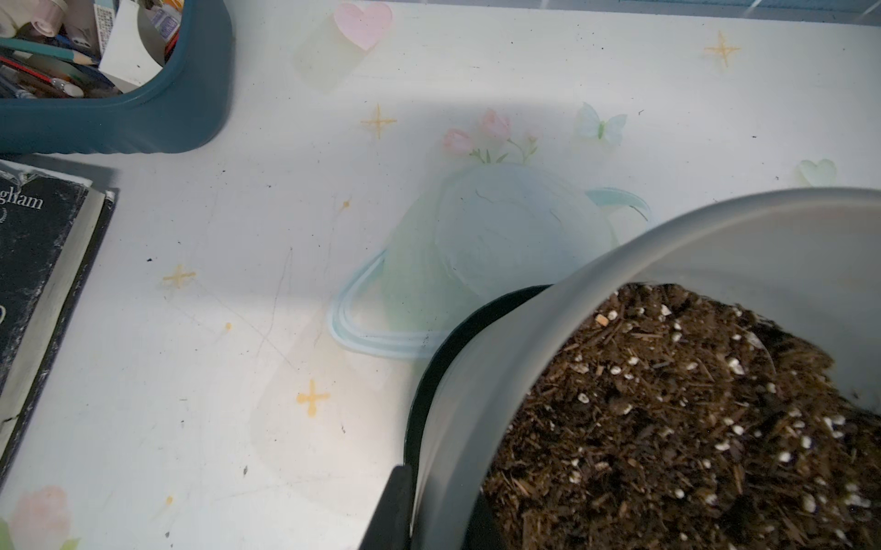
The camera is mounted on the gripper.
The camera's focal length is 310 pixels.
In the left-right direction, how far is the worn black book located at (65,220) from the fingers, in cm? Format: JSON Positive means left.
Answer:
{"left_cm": 25.5}
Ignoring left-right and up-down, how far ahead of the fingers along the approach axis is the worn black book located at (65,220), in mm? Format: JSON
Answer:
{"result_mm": 153}
